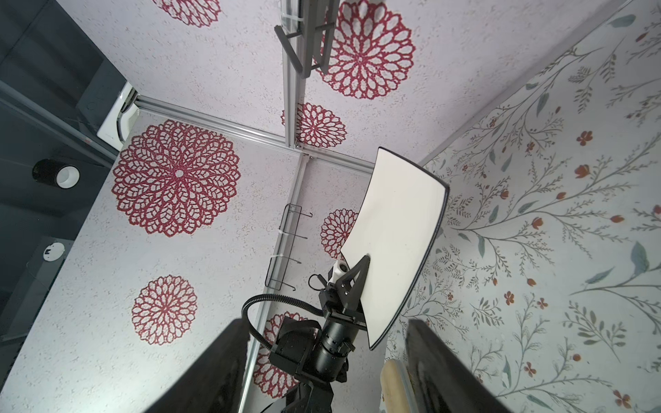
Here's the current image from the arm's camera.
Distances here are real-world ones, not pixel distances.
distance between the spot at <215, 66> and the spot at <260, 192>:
35.1 cm
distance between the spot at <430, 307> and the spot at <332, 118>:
50.9 cm
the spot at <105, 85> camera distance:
200.1 cm
